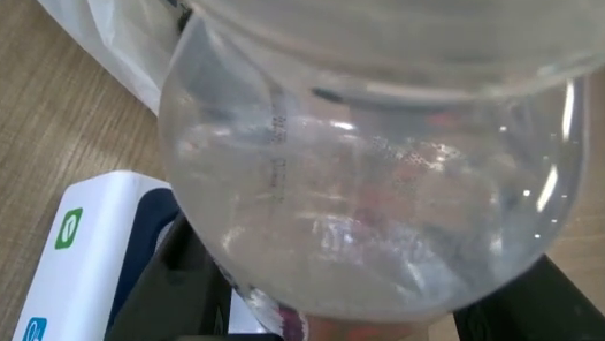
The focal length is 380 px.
The range offset of pixel (x=13, y=130) beyond the scanner at (x=91, y=254) is 3 cm.
The depth of pixel (x=77, y=85) is 19 cm.
The z-distance from the camera to pixel (x=70, y=73) is 19 cm.
From the scanner at (x=91, y=254) to pixel (x=48, y=89) it is 10 cm.
The camera sees pixel (x=128, y=165) at a depth of 21 cm.
Pixel (x=147, y=93) appears at a camera distance of 19 cm.
Pixel (x=94, y=165) has a depth from the camera of 19 cm.
